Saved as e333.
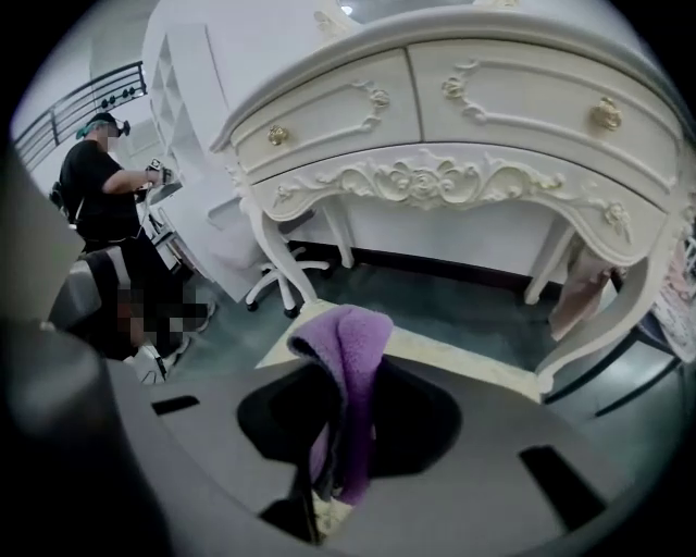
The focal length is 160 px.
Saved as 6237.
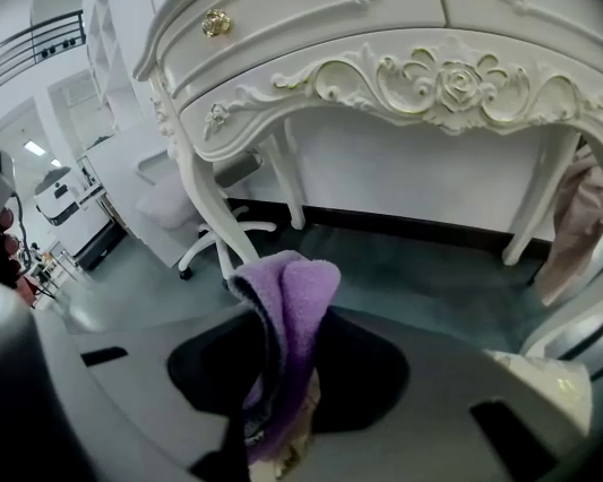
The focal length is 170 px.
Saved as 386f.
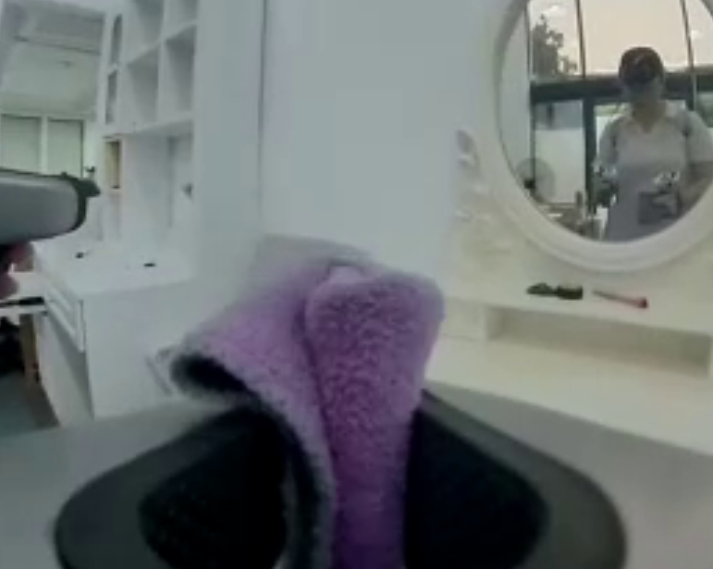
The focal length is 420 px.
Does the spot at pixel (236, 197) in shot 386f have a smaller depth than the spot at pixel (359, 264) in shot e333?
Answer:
No
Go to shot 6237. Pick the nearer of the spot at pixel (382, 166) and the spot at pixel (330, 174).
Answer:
spot at pixel (382, 166)
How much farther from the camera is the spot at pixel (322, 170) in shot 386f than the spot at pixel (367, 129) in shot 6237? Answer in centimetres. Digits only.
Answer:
69.3
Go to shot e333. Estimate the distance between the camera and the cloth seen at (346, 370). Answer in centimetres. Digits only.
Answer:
8.7
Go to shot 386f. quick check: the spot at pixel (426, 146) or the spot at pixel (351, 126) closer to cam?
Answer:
spot at pixel (426, 146)
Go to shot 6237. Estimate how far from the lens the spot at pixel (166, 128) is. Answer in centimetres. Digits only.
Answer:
25.1
